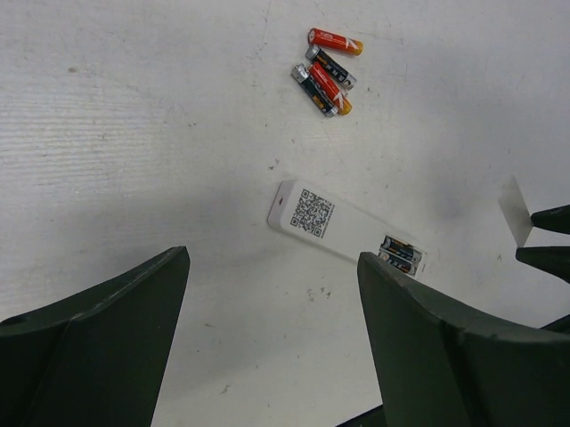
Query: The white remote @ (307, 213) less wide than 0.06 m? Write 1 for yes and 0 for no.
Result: 1
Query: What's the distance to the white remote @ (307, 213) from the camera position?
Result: ~0.232 m
